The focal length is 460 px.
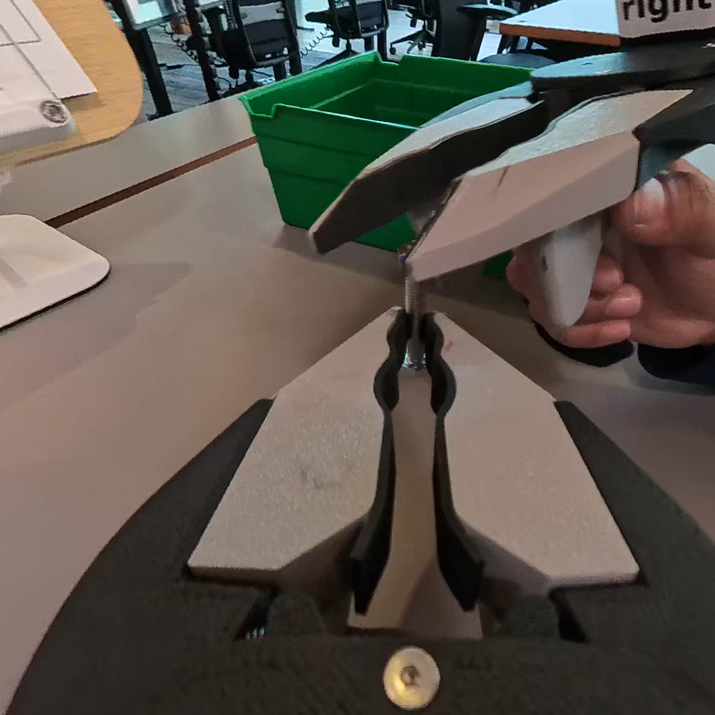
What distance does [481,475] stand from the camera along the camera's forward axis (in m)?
0.076

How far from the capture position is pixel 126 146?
0.585 metres

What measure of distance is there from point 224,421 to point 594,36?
5.721ft

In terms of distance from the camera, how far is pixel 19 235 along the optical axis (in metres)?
0.420

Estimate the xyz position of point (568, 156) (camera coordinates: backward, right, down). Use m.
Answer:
(-0.102, 0.050, -0.047)

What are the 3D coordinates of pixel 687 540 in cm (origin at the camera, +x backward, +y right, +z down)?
(-6.2, 4.9, 2.7)

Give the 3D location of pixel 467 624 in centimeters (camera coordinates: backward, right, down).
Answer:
(-17.4, 4.4, 10.3)

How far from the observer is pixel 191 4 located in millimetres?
781

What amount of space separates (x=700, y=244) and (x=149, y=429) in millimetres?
270

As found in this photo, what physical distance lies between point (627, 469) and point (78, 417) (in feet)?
0.905

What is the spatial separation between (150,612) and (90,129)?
32.4cm

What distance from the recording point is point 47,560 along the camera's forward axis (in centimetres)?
21.2

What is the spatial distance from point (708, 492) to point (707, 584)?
19.4 cm

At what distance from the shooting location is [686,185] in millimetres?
143

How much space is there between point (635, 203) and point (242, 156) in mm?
508

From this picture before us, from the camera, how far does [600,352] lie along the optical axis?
0.249 metres

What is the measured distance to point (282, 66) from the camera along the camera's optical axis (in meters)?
3.383

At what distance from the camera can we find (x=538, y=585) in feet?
0.198
